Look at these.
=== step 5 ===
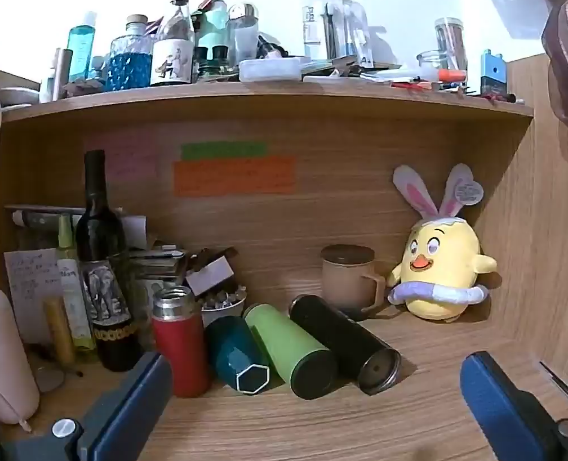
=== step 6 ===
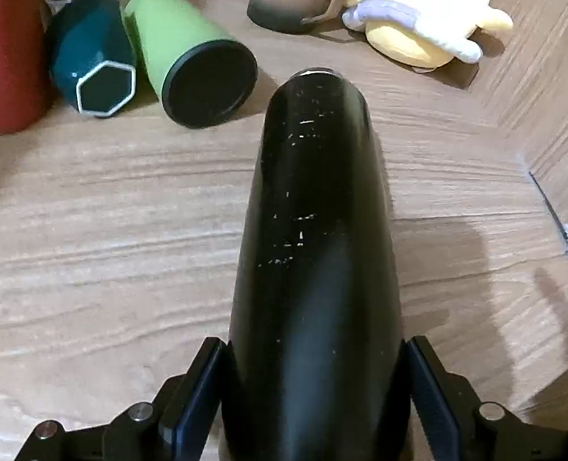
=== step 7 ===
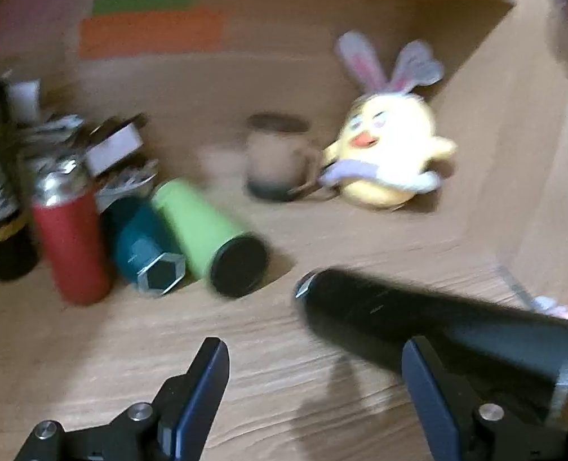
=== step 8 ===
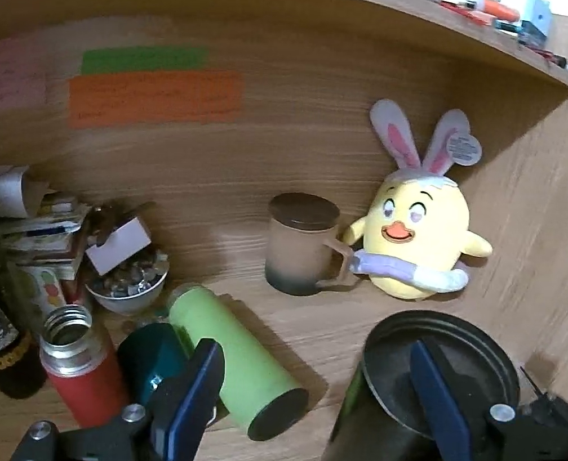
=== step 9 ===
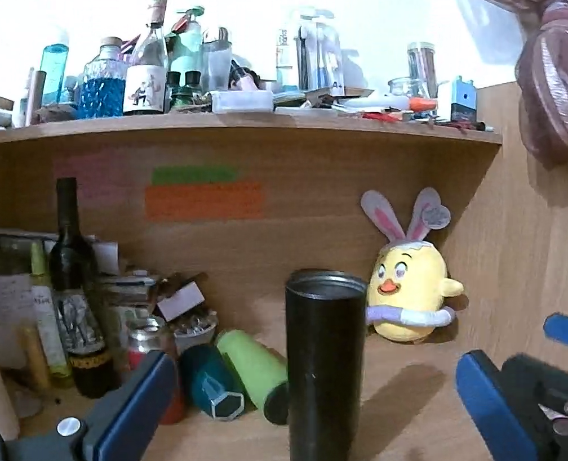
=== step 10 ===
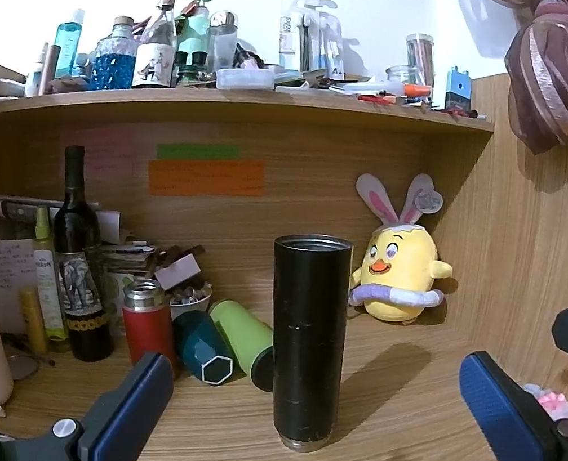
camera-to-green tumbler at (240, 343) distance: 42 cm
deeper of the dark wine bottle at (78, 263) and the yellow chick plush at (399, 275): The yellow chick plush
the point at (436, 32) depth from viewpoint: 64 cm
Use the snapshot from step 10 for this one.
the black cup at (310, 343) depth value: 27 cm
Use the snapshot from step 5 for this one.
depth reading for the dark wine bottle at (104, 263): 39 cm
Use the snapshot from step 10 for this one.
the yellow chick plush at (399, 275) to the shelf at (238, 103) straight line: 37 cm
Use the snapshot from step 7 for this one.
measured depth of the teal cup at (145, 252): 29 cm
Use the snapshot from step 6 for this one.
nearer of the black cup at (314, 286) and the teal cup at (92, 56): The black cup
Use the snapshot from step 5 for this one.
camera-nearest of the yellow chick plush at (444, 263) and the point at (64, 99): The point at (64, 99)
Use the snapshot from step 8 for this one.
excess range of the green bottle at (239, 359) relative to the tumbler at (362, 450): 18 cm
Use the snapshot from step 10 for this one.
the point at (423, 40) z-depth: 55 cm
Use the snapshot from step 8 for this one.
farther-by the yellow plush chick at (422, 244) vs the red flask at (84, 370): 22 cm
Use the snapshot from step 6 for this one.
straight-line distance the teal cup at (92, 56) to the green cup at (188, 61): 7 cm
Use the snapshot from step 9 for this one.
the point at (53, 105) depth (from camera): 33 cm
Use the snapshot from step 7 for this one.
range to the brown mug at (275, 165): 47 cm
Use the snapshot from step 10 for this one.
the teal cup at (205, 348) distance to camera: 40 cm
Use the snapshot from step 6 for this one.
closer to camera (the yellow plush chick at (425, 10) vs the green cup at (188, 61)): The green cup
